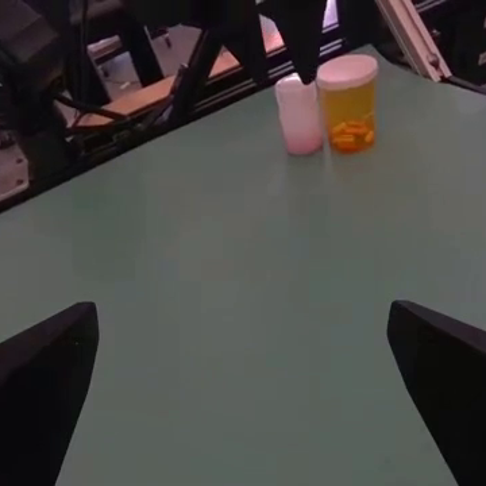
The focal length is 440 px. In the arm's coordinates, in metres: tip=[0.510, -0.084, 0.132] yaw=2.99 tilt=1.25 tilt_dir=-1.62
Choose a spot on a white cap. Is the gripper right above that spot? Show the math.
White cap: pixel (348, 72)
Where the gripper would land: below the picture
Error right in the picture ≈ 0.088 m
Error up in the picture ≈ 0.267 m
Picture right, in the arm's axes = (cos(yaw), sin(yaw)) = (cos(2.99), sin(2.99)) = (-0.989, 0.151)
Picture up, in the arm's axes = (-sin(yaw), cos(yaw)) = (-0.151, -0.989)
Move = error right × picture right + error up × picture up = 0.088 × (-0.989, 0.151) + 0.267 × (-0.151, -0.989) = (-0.127, -0.251) m
Goal = tip + move = (0.510, -0.084) + (-0.127, -0.251) = (0.383, -0.335) m
Length of the move = √((-0.127)² + (-0.251)²) = 0.281 m
Lined up (within 0.02 m)? 0.281 ≥ 0.02, so no
